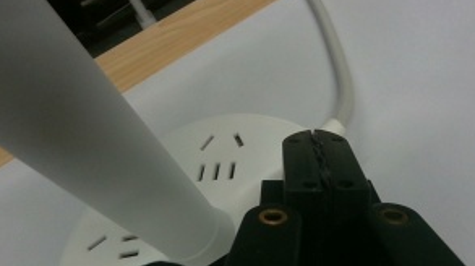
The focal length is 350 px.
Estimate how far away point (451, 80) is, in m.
0.170
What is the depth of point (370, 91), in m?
0.178
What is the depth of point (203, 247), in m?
0.108
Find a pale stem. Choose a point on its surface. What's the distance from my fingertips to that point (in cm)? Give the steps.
Where the fingertips would meet: pixel (310, 169), depth ≈ 11.2 cm
Pale stem: pixel (57, 109), depth ≈ 6.0 cm
Forward = object depth - fingertip depth = 6.0 - 11.2 = -5.2 cm
Right of the fingertips ≈ -4.9 cm
Down from the fingertips ≈ -1.3 cm
Distance = √(forward² + right² + down²) = √((-5.2)² + (-4.9)² + (-1.3)²) = 7.3 cm
